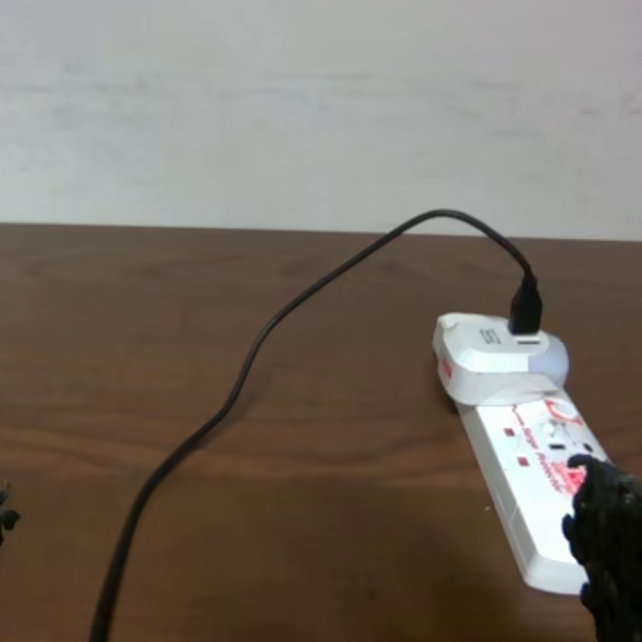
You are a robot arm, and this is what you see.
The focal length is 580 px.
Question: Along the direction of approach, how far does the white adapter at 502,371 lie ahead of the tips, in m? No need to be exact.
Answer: 0.22 meters

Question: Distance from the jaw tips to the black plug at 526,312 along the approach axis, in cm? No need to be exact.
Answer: 24 centimeters

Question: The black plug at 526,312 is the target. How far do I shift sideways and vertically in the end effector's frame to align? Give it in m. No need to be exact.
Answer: 0.15 meters to the right, 0.07 meters down

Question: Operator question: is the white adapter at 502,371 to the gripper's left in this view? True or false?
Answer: False

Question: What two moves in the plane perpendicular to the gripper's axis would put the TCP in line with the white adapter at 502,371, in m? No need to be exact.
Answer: 0.13 meters to the right, 0.09 meters down

